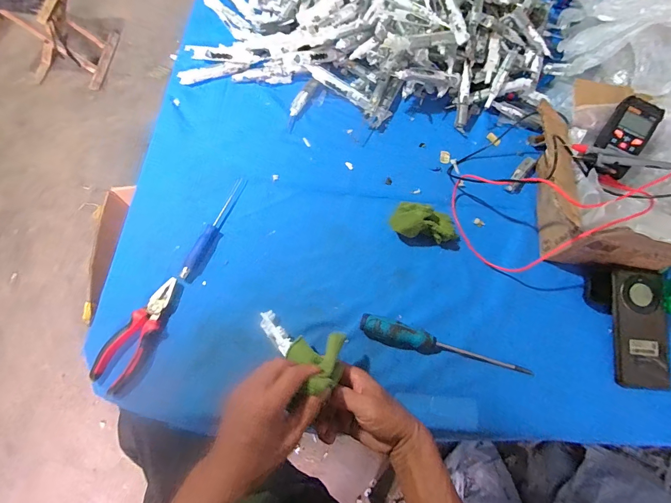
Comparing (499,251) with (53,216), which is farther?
(53,216)

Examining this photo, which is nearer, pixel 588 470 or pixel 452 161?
pixel 452 161

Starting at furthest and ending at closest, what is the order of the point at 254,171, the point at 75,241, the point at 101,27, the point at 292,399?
1. the point at 101,27
2. the point at 75,241
3. the point at 254,171
4. the point at 292,399

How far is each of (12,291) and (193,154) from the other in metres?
1.002

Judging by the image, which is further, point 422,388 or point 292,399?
point 422,388

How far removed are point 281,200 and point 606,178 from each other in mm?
499

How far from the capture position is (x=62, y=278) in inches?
44.65

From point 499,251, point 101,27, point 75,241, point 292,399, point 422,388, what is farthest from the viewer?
point 101,27

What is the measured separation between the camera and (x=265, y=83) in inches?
26.40

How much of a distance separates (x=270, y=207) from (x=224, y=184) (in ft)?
0.285

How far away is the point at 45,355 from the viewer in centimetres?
106.3

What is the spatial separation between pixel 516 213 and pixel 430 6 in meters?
0.372

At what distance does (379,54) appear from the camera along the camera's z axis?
61.5cm

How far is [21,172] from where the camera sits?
1271 mm

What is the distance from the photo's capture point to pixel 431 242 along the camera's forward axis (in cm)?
55.9

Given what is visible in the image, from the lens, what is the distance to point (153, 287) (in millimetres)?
522

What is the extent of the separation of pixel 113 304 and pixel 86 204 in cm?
98.5

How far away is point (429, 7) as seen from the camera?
587 millimetres

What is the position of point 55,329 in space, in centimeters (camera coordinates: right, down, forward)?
(-86.0, 23.9, 108.0)

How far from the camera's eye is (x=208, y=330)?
1.655 feet

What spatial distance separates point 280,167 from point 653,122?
561mm

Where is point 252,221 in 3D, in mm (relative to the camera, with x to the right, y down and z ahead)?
(-135, -48, 570)

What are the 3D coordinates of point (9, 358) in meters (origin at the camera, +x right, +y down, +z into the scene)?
(-0.984, 0.323, 1.062)
